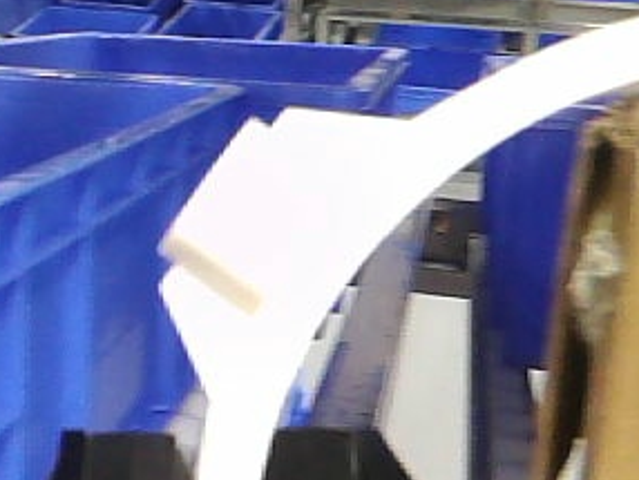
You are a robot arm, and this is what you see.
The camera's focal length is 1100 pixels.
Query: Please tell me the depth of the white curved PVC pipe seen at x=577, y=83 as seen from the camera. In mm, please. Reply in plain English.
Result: The white curved PVC pipe seen at x=577, y=83 appears at a camera distance of 102 millimeters.
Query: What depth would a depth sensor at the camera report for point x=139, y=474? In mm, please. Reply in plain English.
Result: From the lens, point x=139, y=474 is about 102 millimeters away.
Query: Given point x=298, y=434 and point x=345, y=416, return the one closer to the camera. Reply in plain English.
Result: Of point x=345, y=416 and point x=298, y=434, the one nearer the lens is point x=298, y=434.
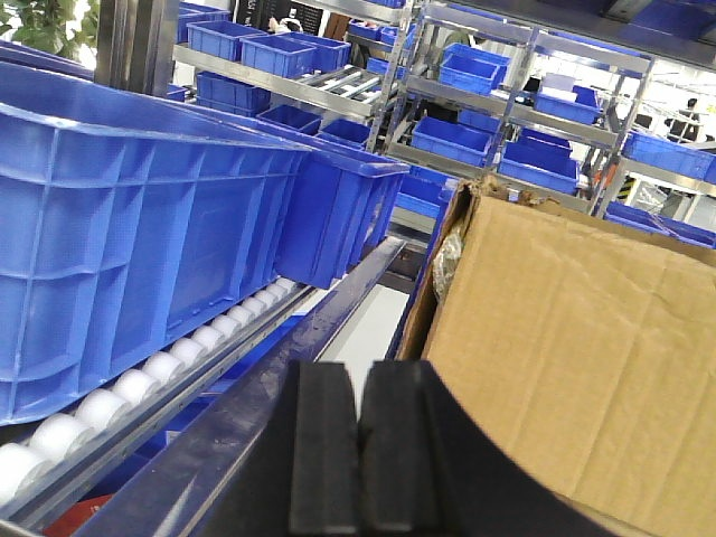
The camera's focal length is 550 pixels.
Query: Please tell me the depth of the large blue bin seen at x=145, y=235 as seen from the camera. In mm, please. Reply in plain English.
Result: The large blue bin seen at x=145, y=235 appears at a camera distance of 367 millimeters.
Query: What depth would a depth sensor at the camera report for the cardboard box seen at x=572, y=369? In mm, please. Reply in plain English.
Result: From the lens, the cardboard box seen at x=572, y=369 is about 335 millimeters away.
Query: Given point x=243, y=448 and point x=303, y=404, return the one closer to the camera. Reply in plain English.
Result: Of point x=303, y=404 and point x=243, y=448, the one nearer the lens is point x=303, y=404.
